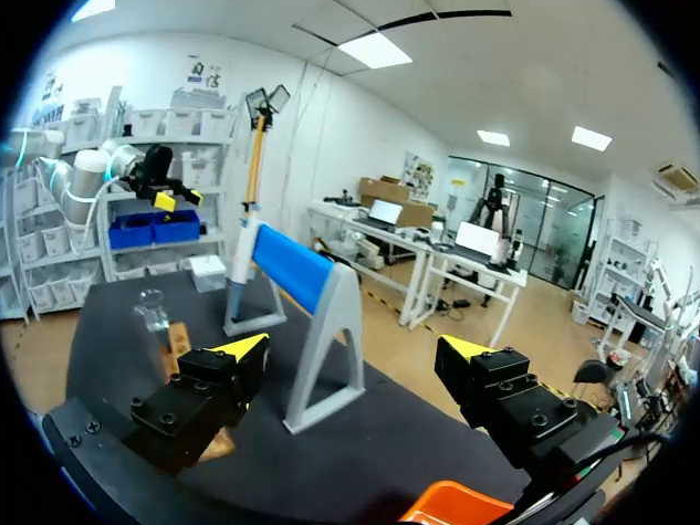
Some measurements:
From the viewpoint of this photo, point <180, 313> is 19.5 inches away.
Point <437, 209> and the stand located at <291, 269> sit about 221.6 inches from each other.
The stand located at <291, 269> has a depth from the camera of 12.5 inches.
